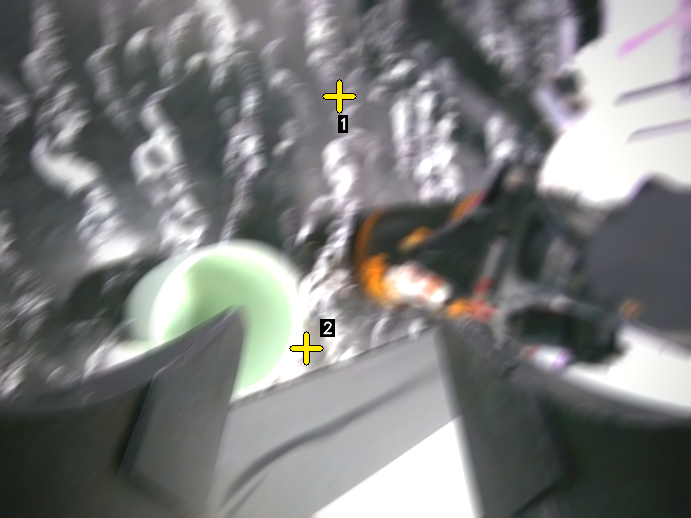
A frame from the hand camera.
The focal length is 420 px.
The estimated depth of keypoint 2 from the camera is 14.4 in.
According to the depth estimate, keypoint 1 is 15.6 in from the camera.
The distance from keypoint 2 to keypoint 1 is 9.2 in.
